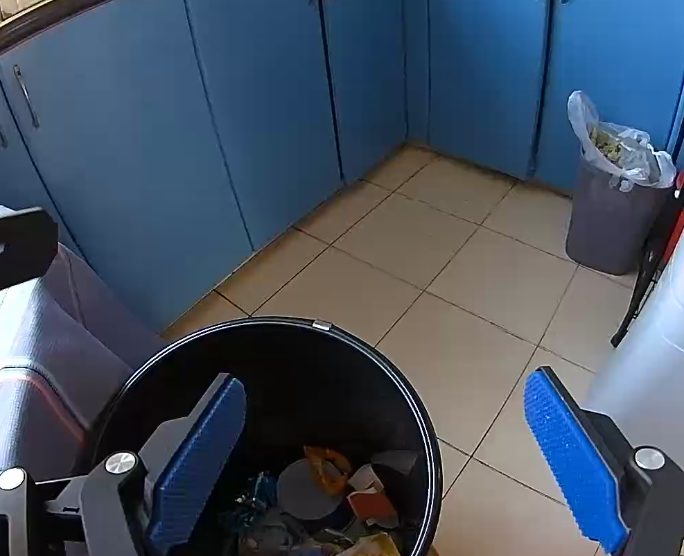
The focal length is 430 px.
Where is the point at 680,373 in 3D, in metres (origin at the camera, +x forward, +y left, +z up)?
(0.449, -0.469, -0.142)

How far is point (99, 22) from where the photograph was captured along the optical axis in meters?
0.54

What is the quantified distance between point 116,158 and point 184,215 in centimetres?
21.8

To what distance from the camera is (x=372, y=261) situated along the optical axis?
1080 millimetres

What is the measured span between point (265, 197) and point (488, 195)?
666 millimetres

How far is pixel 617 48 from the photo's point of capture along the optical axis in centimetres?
76.4

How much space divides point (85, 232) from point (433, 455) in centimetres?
74.9

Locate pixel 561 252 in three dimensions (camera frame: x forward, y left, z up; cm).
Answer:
(101.7, -57.8, 6.4)

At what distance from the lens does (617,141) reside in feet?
2.67

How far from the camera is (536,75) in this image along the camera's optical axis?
0.97 meters

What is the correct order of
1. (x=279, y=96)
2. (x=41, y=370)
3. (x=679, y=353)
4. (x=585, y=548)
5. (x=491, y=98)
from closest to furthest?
(x=41, y=370) < (x=679, y=353) < (x=585, y=548) < (x=279, y=96) < (x=491, y=98)

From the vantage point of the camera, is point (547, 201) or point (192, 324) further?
point (547, 201)

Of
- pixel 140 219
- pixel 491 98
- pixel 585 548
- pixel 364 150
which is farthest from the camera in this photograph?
pixel 364 150

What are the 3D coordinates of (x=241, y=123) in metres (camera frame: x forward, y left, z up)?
(0.881, 0.227, 0.338)

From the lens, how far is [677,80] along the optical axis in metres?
0.70

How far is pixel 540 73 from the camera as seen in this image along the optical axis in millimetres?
951

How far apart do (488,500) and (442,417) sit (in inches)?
7.42

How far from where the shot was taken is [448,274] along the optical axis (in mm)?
1020

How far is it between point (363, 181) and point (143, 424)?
1.16 meters

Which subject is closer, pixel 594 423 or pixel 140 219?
pixel 594 423

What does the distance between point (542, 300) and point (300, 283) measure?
58.8 cm

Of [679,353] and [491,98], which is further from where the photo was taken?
[491,98]

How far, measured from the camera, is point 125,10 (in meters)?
0.56
